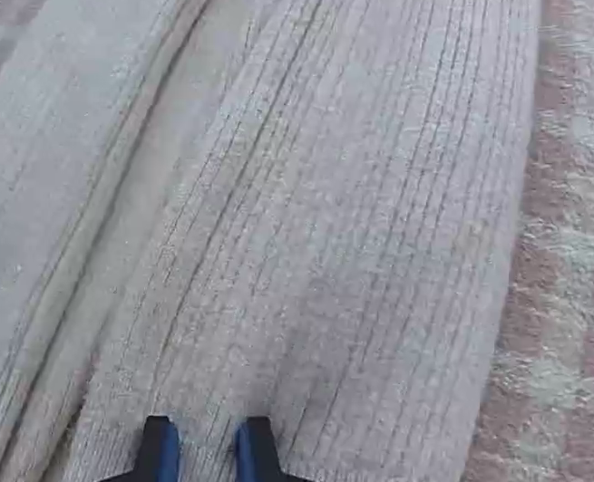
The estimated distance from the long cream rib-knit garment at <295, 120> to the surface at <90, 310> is 79 millimetres.
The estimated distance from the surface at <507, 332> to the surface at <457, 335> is 29 millimetres.
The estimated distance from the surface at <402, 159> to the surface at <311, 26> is 53 millimetres.
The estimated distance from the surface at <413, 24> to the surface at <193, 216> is 91 millimetres.
